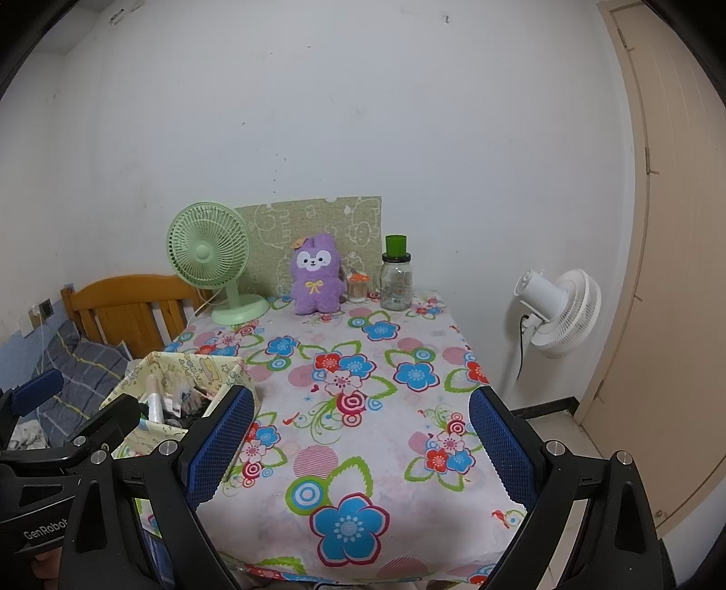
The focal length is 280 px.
Which side should I shove the green fan from, right or left, so it slides out of the frame across the more distant side edge?
Left
With x set to the green fan's center column, would img[:, x:] contain the purple plush toy's center?
Yes
